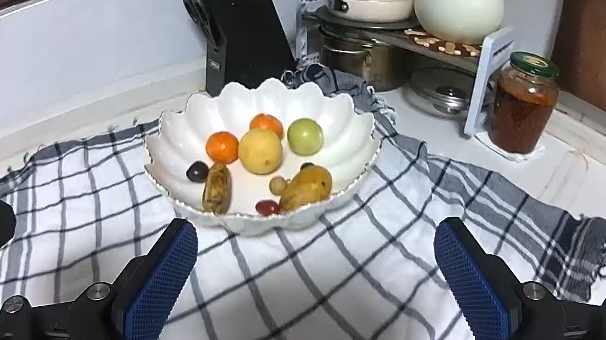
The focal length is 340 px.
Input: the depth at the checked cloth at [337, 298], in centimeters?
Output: 28.2 cm
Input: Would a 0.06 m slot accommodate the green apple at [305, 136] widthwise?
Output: yes
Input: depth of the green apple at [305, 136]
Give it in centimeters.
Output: 43.3 cm
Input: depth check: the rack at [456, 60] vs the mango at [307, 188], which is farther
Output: the rack
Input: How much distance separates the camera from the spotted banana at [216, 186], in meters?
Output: 0.361 m
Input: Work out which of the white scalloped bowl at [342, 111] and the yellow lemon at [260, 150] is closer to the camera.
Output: the yellow lemon
